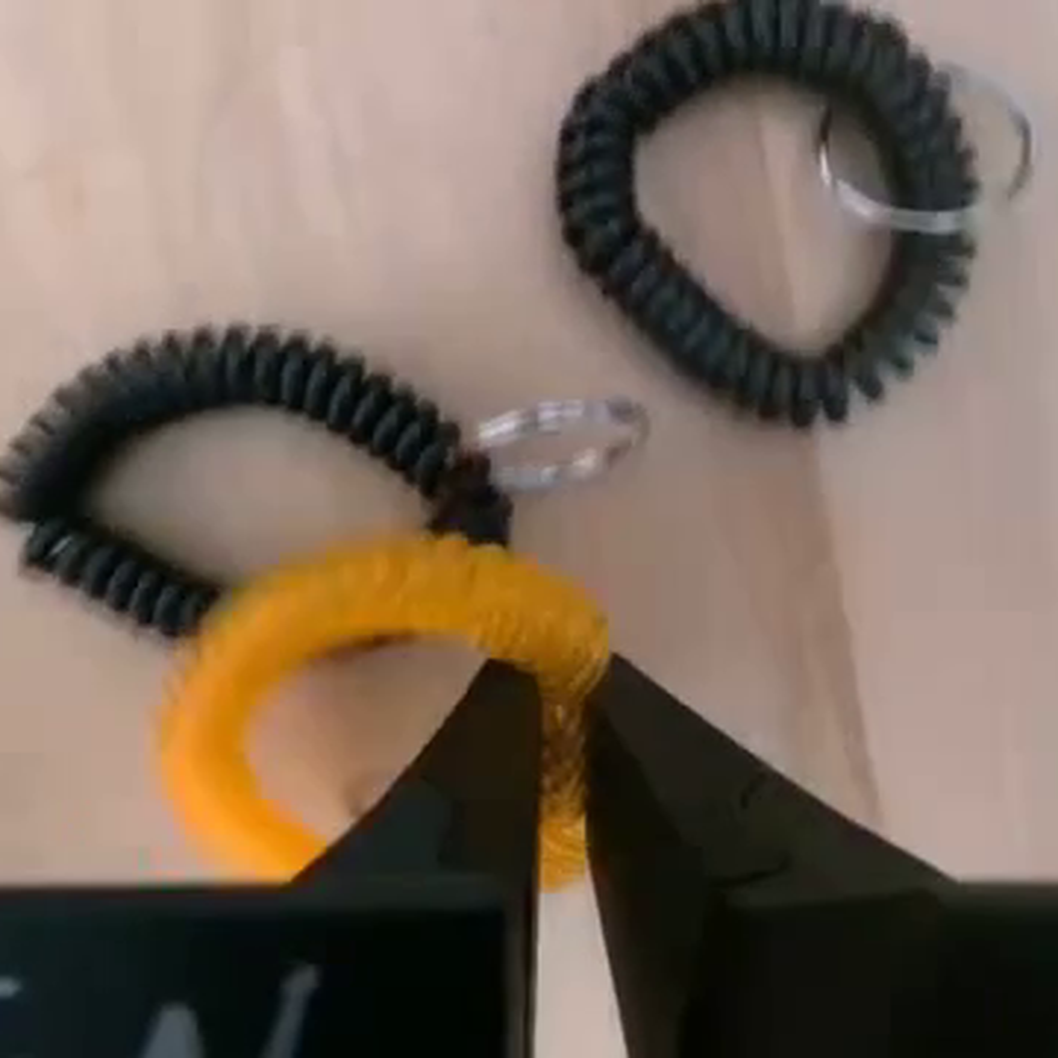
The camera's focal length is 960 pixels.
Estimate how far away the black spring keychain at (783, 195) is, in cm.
11.9
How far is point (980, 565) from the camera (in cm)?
12.7
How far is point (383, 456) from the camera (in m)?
0.116
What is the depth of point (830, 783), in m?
0.131
